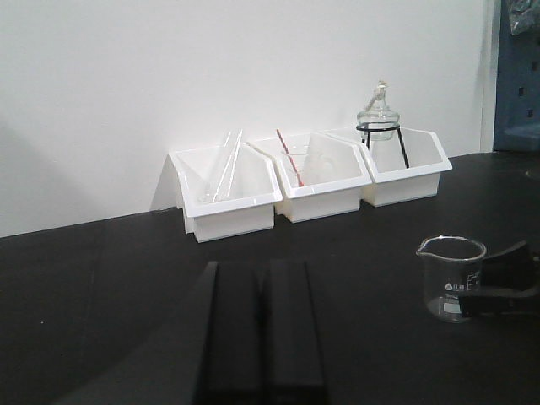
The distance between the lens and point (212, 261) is 59.5 cm.
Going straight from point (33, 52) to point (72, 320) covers 46.9 cm.
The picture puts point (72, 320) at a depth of 48.2 cm.
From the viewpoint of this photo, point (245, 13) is 79.2 cm away.
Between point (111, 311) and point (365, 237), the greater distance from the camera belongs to point (365, 237).
